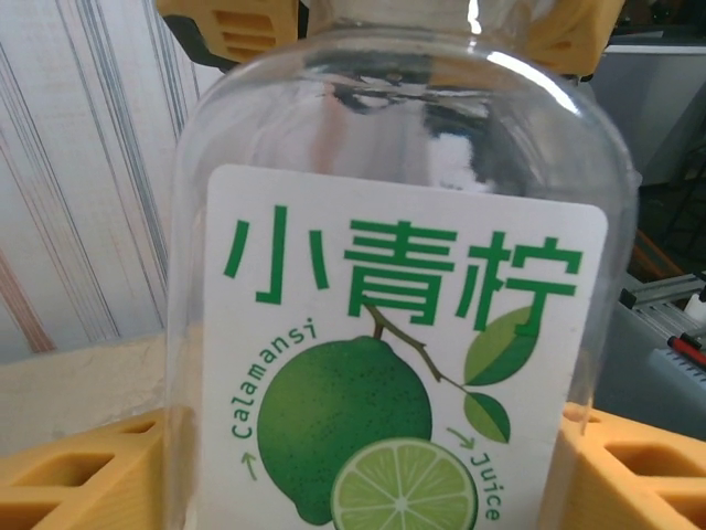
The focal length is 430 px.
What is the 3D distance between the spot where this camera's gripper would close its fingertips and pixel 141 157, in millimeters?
629

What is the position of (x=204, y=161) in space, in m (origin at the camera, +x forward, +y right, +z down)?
(0.060, -0.020, -0.014)

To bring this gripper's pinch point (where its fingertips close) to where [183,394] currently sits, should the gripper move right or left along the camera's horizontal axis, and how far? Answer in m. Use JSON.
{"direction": "left", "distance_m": 0.026}

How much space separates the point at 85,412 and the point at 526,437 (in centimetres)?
65.8

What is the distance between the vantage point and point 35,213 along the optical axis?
610mm

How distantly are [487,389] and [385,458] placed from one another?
1.8cm

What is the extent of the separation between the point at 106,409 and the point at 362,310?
2.104 ft

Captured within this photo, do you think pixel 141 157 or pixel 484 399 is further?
pixel 141 157

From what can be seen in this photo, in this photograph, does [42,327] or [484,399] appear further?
[42,327]

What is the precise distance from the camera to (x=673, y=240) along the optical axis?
205.8 centimetres

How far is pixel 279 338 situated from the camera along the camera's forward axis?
0.061 m

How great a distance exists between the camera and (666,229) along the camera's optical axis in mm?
2137

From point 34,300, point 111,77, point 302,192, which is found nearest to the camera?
point 302,192

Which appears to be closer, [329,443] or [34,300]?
[329,443]

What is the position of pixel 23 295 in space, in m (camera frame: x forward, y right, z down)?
(0.666, -0.508, 0.052)

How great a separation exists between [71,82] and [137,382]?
412 mm

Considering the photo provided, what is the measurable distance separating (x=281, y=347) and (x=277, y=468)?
1.9cm

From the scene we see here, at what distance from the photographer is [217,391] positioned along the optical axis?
0.063m

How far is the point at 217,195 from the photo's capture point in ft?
0.194

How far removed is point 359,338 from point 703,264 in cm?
241.7

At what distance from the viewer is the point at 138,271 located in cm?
70.3

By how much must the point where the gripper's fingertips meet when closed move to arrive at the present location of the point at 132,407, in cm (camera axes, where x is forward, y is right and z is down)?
(48.4, -29.3, 16.3)

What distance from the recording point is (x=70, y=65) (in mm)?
535

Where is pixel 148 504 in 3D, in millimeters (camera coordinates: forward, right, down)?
(72, -34, 41)

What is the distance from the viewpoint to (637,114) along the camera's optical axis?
2.217 m

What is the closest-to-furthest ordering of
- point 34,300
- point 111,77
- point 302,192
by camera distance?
point 302,192 < point 111,77 < point 34,300

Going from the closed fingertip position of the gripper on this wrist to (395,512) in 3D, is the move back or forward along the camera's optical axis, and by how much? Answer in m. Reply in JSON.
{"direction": "back", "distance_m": 0.030}
